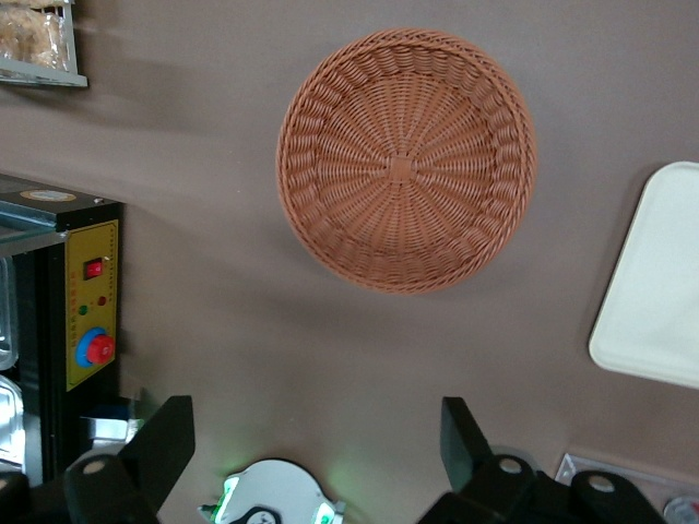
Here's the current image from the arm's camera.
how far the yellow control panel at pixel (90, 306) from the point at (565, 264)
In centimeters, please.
About 63 cm
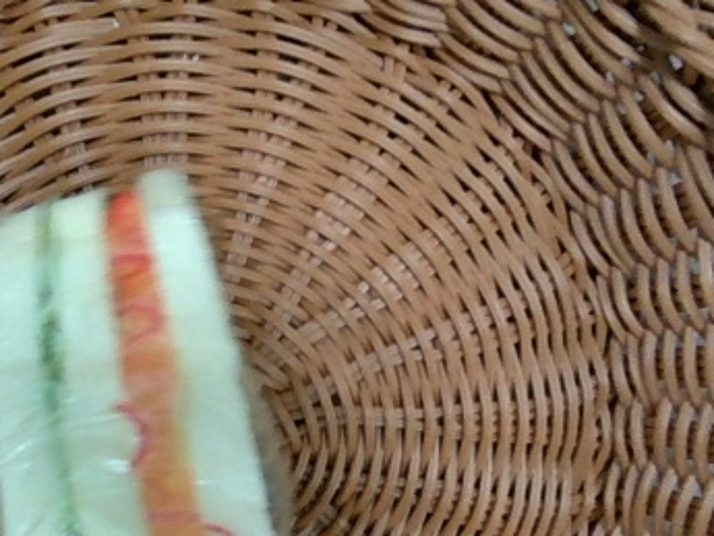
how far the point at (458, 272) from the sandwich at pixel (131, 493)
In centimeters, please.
About 11 cm
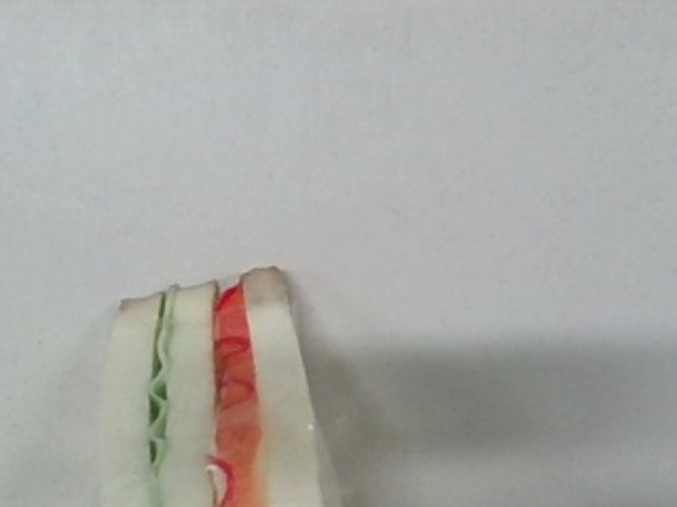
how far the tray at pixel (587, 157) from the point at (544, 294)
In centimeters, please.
About 4 cm
